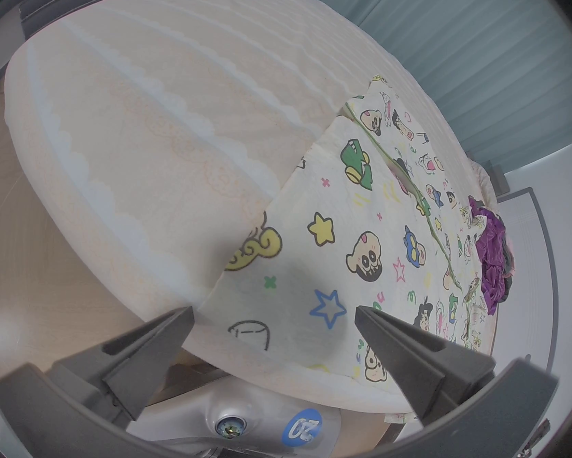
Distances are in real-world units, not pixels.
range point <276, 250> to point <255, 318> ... 4.2 centimetres
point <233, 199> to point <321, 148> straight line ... 9.1 centimetres
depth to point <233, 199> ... 10.1 centimetres
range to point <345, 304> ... 12.1 centimetres
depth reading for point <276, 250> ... 10.6 centimetres
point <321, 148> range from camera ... 14.4 centimetres
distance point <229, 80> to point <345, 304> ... 20.8 centimetres
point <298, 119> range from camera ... 14.6 centimetres
